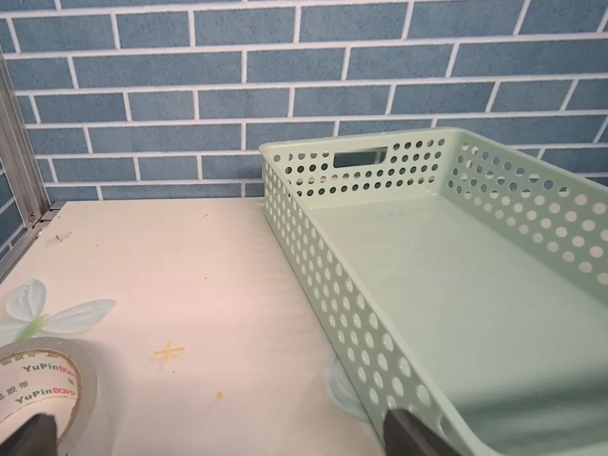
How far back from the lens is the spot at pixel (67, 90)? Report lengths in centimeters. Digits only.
36.2

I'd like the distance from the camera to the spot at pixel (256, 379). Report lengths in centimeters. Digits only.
24.0

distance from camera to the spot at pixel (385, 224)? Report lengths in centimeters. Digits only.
41.1

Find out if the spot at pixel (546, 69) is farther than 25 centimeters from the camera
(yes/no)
Yes

